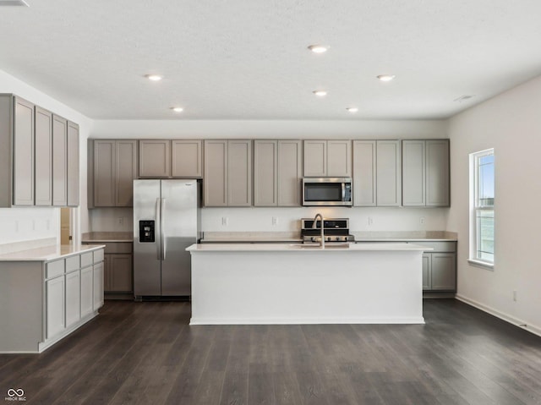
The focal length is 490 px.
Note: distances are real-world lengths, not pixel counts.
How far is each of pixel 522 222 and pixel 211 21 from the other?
3.92m

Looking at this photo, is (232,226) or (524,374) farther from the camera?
(232,226)

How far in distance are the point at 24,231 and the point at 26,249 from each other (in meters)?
0.20

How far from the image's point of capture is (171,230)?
6.91m

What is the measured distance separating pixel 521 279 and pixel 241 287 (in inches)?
121

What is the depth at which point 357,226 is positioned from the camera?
764 centimetres

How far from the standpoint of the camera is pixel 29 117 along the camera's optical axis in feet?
15.0

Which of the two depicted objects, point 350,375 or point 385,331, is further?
point 385,331

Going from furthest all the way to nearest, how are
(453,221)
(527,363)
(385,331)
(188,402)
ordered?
(453,221) > (385,331) > (527,363) > (188,402)

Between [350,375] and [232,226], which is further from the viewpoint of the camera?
[232,226]

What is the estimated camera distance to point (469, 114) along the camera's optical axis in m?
6.70

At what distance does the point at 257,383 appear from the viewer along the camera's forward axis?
3.57m

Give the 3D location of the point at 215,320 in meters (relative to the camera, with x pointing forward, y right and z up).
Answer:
(5.45, -0.62, -1.31)

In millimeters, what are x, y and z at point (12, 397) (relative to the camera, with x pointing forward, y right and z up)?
(3320, -1762, -1332)

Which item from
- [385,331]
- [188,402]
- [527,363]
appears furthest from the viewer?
[385,331]

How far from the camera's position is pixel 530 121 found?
5.15 metres

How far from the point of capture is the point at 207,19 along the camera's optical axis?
3.53 metres

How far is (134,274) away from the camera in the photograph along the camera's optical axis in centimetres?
690

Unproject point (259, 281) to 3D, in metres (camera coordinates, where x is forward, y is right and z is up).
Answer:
(5.47, -0.13, -0.88)

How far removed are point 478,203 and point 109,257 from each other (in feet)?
17.1

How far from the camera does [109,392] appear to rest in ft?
11.2

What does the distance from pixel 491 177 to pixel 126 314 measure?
490 cm

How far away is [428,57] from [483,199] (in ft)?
9.05
